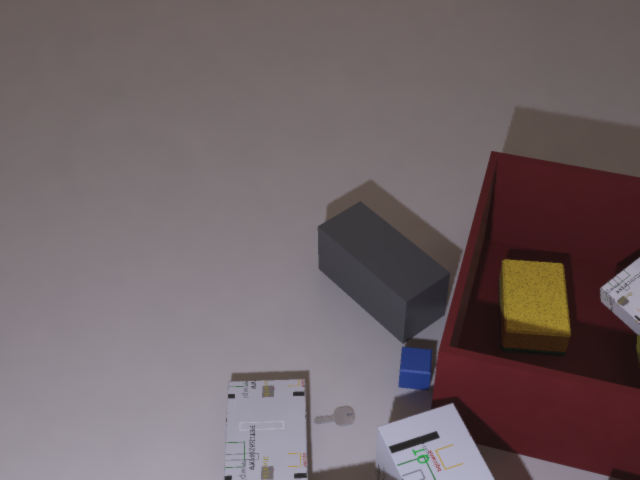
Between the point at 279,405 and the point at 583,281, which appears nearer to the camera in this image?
the point at 279,405

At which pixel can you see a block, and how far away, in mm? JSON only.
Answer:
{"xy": [383, 271], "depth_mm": 892}

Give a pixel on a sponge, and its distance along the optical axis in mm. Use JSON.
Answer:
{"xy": [533, 308], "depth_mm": 894}

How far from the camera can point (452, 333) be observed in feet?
2.520

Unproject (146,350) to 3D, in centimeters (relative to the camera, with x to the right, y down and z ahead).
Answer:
(-17.0, 10.8, 90.9)

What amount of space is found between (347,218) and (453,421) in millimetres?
266

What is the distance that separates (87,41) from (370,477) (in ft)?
2.517

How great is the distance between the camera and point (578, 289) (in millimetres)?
953

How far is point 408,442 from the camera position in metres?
0.741

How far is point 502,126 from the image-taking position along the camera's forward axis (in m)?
1.142

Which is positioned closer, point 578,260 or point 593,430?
point 593,430

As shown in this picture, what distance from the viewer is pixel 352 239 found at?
92.2 centimetres

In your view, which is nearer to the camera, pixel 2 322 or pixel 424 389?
pixel 424 389

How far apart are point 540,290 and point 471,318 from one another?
0.240 ft

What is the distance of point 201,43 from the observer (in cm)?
127.6

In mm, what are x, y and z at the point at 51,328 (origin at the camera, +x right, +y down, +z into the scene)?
(-269, 89, 930)

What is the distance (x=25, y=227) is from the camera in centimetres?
103.1

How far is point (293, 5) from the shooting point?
4.395 feet

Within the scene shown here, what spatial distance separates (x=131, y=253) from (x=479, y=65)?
1.754 ft
